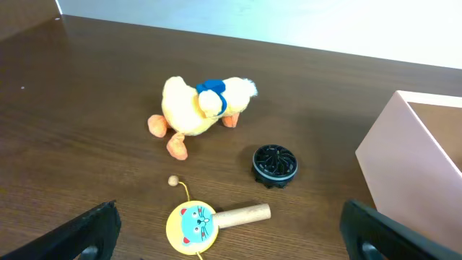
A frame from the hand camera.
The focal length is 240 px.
### Compare the black wheel near column 275, row 164 with the yellow cat-face rattle near column 193, row 224: which one is closer to the camera? Use a full sentence.
Out of the black wheel near column 275, row 164 and the yellow cat-face rattle near column 193, row 224, closest to the camera is the yellow cat-face rattle.

### What width must the gripper clear to close on the black wheel near column 275, row 164 (centimeters)? Use a full sentence.
The black wheel near column 275, row 164 is roughly 5.1 centimeters across.

### Compute the norm of the vector from the black wheel near column 275, row 164 to the yellow duck near column 198, row 109. I need it in centimeters. Use a full sentence.
The real-world distance between the black wheel near column 275, row 164 and the yellow duck near column 198, row 109 is approximately 11.0 centimeters.

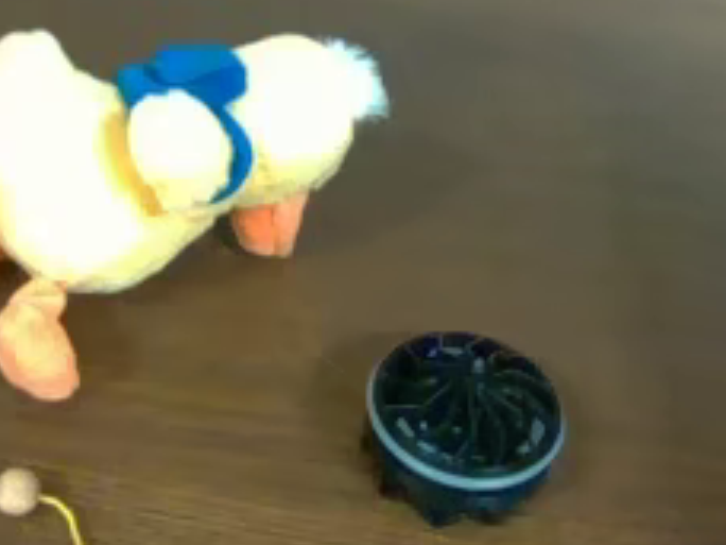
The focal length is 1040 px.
### What width must the gripper clear to close on the black wheel toy near column 463, row 425 (centimeters)? Use a full sentence.
The black wheel toy near column 463, row 425 is roughly 5.1 centimeters across.

### Compute the norm of the vector from the yellow plush duck near column 119, row 170 to the black wheel toy near column 463, row 425. I need it in centimeters. Use a full sentence.
The real-world distance between the yellow plush duck near column 119, row 170 and the black wheel toy near column 463, row 425 is approximately 11.3 centimeters.

